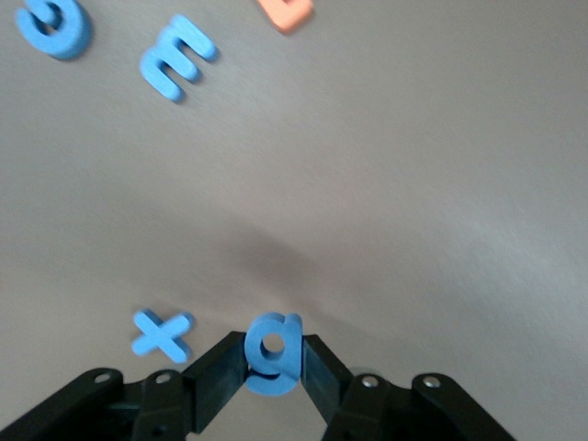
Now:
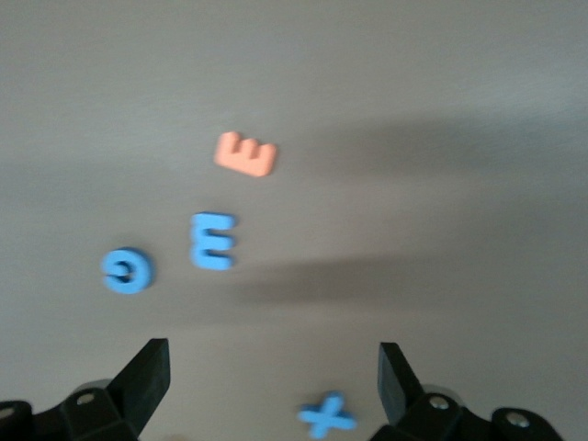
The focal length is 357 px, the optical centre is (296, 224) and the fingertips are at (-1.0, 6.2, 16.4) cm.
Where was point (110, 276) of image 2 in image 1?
[29, 13]
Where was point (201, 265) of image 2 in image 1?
[147, 75]
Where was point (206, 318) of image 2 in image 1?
[107, 139]
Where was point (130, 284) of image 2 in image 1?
[45, 38]
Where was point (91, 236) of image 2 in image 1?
out of view
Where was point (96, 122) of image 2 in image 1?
out of view
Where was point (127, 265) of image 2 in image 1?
[59, 14]
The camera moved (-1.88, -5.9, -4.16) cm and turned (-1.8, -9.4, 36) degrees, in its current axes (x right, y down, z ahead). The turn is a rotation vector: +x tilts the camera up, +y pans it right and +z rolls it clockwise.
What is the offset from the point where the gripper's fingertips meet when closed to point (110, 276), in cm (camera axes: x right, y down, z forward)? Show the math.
Same point in image 1: (29, 13)
Lens distortion: small
With the camera's turn undone = (29, 13) rotated by (1.8, 9.4, -36) degrees = (41, 185)
Shift in y = 185 - 276 = -91 px
Pixels from centre = 185 - 224 = -39 px
Depth = (focal length * move down - pixels from centre * move ahead) / shift = (357 * (-5.9) - (-39) * (-4.16)) / (-91) = (-2106.3 - 162.24) / (-91) = -2268.54 / (-91) = 24.9 cm
Right of the camera = (x - centre x) * depth / focal length = (110 - 296) * 24.9 / 357 = -13.0 cm
Down from the camera = (y - centre y) * depth / focal length = (276 - 224) * 24.9 / 357 = 3.6 cm
From the fingertips = (right, down, depth) - fingertips = (-13.0, 3.6, 24.9) - (-1.0, 6.2, 16.4) = (-12.0, -2.6, 8.5) cm
Between the fingers? no
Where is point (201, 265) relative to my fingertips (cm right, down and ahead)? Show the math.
Same point in image 1: (147, 75)
Lens distortion: small
With the camera's turn undone = (147, 75) rotated by (1.8, 9.4, -36) degrees = (150, 166)
Shift in y = 166 - 265 = -99 px
Pixels from centre = 166 - 224 = -58 px
Depth = (focal length * move down - pixels from centre * move ahead) / shift = (357 * (-5.9) - (-58) * (-4.16)) / (-99) = (-2106.3 - 241.28) / (-99) = -2347.58 / (-99) = 23.7 cm
Right of the camera = (x - centre x) * depth / focal length = (201 - 296) * 23.7 / 357 = -6.3 cm
Down from the camera = (y - centre y) * depth / focal length = (265 - 224) * 23.7 / 357 = 2.7 cm
From the fingertips = (right, down, depth) - fingertips = (-6.3, 2.7, 23.7) - (-1.0, 6.2, 16.4) = (-5.3, -3.5, 7.3) cm
Between the fingers? no
